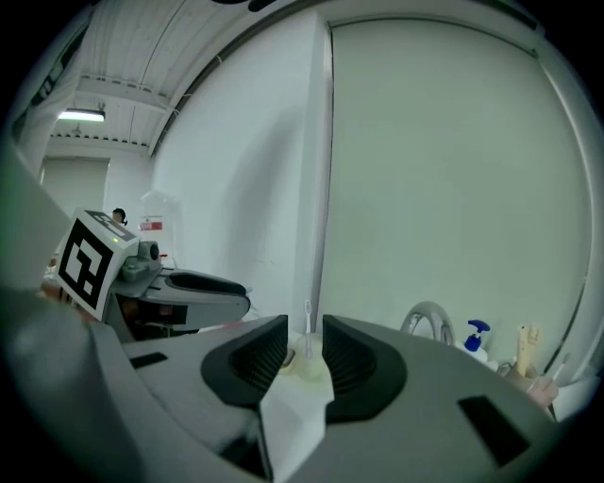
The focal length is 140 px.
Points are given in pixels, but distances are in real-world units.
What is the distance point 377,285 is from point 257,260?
400mm

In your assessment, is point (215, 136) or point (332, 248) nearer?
point (332, 248)

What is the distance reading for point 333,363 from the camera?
0.297 feet

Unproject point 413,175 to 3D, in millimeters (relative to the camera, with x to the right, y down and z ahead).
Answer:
(346, -205, 358)

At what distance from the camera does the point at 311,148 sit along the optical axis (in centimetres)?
37.2

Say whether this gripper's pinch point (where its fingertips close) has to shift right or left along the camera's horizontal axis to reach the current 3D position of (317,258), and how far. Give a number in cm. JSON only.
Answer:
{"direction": "right", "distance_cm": 5.6}

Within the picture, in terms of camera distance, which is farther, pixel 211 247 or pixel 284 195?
pixel 211 247

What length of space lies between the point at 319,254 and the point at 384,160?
387mm

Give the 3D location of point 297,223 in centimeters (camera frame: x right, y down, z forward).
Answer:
(-1.4, -4.7, 36.3)

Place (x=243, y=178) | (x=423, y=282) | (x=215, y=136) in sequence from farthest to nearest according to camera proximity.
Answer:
(x=215, y=136)
(x=243, y=178)
(x=423, y=282)

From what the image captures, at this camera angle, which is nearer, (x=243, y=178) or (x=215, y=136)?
(x=243, y=178)

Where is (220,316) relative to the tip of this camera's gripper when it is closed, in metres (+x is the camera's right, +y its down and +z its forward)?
(-0.071, 0.018, 0.008)

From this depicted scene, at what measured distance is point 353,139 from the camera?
43.5cm

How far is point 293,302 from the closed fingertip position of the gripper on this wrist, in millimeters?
305

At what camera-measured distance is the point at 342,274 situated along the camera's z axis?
18.77 inches

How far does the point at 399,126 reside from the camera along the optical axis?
14.03 inches

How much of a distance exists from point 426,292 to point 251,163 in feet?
2.341

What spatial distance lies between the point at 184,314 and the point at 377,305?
0.504 metres

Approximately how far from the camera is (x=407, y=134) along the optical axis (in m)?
0.349

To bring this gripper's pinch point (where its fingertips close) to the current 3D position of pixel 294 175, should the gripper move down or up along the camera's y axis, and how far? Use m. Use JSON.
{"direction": "up", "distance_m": 0.227}

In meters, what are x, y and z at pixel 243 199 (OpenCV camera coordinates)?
(-0.205, -0.145, 0.461)

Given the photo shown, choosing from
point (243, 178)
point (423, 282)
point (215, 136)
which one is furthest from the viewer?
point (215, 136)

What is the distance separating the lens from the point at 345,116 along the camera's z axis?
43.8cm

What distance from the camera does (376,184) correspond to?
415 mm

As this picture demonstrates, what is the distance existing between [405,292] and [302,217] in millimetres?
397

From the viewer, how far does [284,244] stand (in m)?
0.387

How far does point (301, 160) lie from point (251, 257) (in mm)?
331
